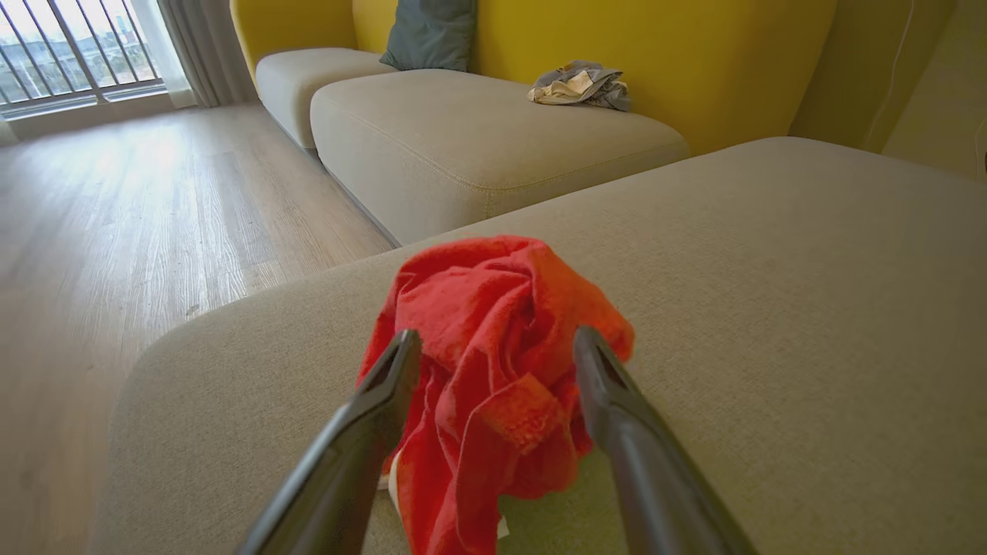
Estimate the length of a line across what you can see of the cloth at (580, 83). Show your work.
Physical span: about 18.4 cm
Opposite edges: (537, 79), (626, 88)
Apparent span = sqrt((626 - 537)^2 + (88 - 79)^2) = 89 px
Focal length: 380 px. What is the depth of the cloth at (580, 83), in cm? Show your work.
Depth = focal length * physical span / apparent span = 380 * 18.4 / 89 = 78.6 cm
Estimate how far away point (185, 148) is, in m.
1.798
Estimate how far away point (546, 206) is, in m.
0.453
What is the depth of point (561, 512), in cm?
18.0
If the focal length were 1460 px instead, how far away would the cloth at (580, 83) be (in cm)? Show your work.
Depth = focal length * physical span / apparent span = 1460 * 18.4 / 89 = 301.8 cm
